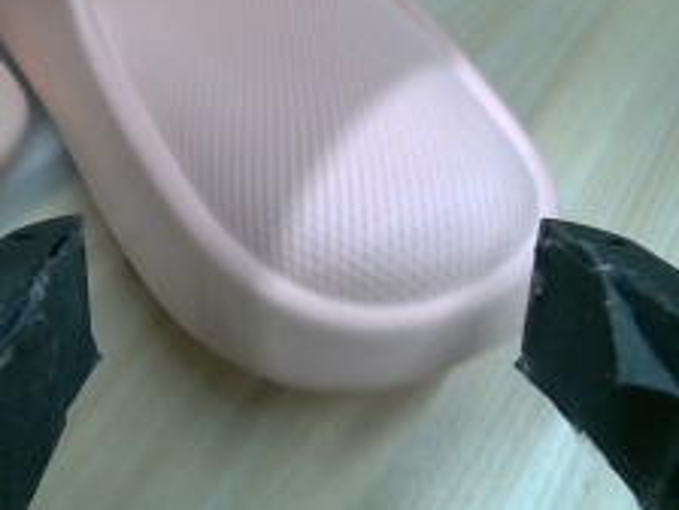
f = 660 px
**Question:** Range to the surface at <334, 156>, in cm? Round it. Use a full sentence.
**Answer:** Relative to the camera, the surface at <334, 156> sits at a depth of 13 centimetres.

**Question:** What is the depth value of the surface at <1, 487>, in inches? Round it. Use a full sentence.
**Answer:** The camera is separated from the surface at <1, 487> by 3 inches.

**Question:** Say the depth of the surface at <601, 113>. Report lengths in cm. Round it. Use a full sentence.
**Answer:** Measured from the camera, the surface at <601, 113> is 21 centimetres away.

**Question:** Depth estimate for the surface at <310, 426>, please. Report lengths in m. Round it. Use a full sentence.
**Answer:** Along the camera's viewing axis, the surface at <310, 426> is 0.14 metres out.

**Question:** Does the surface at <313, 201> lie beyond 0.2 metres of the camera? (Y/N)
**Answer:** N

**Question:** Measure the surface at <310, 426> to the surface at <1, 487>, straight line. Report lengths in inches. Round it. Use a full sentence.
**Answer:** The real-world distance between the surface at <310, 426> and the surface at <1, 487> is approximately 3 inches.

